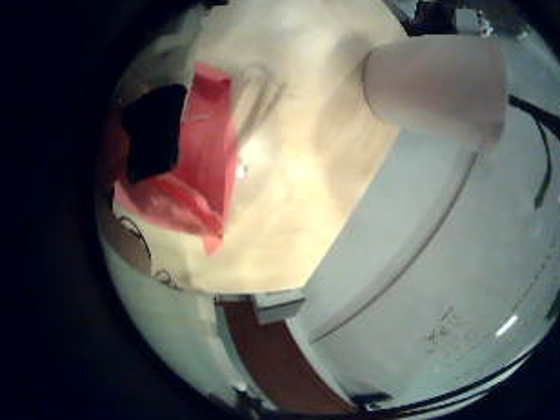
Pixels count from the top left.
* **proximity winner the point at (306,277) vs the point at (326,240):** The point at (326,240).
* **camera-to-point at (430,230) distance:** 0.358 metres.
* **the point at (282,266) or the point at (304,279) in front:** The point at (282,266).
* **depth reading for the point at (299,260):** 0.361 metres.
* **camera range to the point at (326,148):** 0.199 metres.
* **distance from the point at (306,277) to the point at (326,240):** 0.168 metres.
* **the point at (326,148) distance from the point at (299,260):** 0.287 metres.
